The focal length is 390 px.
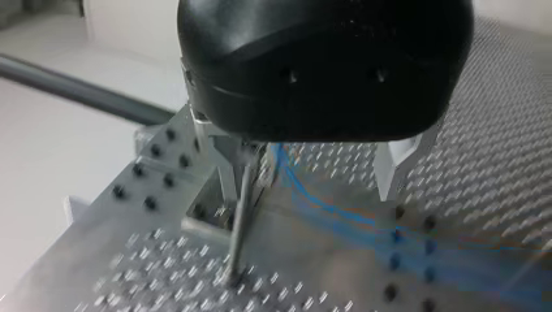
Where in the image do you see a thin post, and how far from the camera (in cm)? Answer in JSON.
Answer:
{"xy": [240, 220], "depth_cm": 25.8}

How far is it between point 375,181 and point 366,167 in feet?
0.070

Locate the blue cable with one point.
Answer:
(336, 212)

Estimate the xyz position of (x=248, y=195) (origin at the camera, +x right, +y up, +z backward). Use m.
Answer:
(-0.019, -0.019, -0.243)

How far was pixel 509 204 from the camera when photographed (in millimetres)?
422

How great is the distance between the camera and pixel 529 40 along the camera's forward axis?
0.807 meters

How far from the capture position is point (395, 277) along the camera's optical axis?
0.329 m

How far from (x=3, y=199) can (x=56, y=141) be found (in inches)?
10.99

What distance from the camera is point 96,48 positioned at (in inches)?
71.21

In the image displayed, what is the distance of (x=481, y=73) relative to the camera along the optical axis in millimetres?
651

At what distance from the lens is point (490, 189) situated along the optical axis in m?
0.436

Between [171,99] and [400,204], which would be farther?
[171,99]

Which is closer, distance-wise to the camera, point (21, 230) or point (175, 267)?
point (175, 267)

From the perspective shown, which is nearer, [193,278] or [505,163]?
[193,278]

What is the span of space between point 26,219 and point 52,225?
76 millimetres

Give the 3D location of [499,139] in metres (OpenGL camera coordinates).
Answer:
(0.284, 0.033, -0.514)

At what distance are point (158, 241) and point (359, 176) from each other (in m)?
0.212

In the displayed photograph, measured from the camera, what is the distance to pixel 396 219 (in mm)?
378

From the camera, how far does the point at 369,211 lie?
37.9 cm
